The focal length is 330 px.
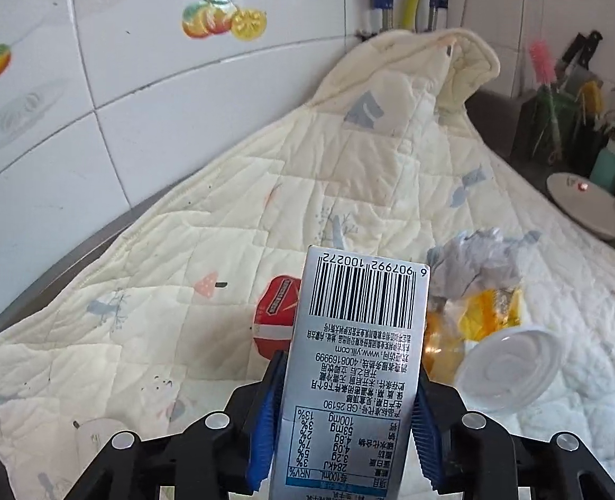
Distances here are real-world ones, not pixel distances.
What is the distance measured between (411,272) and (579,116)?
73.0 centimetres

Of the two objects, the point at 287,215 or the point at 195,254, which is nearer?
the point at 195,254

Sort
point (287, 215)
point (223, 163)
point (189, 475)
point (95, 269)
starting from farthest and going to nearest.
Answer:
1. point (287, 215)
2. point (223, 163)
3. point (95, 269)
4. point (189, 475)

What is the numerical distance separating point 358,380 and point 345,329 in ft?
0.051

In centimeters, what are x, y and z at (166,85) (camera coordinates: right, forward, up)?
(-13.6, 25.8, 15.4)

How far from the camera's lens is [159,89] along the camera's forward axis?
25.5cm

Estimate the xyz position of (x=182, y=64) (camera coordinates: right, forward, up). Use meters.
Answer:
(-0.123, 0.257, 0.176)

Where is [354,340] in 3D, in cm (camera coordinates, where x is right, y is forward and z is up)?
(1.4, 9.3, -2.7)

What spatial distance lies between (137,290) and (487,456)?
31.3cm

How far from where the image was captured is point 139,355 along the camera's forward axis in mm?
280

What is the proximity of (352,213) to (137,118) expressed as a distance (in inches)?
9.73

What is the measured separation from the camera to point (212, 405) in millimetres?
249

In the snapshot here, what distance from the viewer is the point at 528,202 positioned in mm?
388

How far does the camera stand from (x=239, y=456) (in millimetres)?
66

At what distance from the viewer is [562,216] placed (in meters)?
0.370

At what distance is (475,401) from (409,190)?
0.835ft

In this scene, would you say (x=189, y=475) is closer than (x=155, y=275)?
Yes

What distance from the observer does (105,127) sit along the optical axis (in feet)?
0.768

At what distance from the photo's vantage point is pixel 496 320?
23.7 centimetres

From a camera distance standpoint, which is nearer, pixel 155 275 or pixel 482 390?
pixel 482 390

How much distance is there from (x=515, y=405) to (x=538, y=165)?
21.52 inches

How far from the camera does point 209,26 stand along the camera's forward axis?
0.253 meters

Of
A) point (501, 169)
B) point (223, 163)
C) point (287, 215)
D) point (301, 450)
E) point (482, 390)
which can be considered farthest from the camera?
point (501, 169)
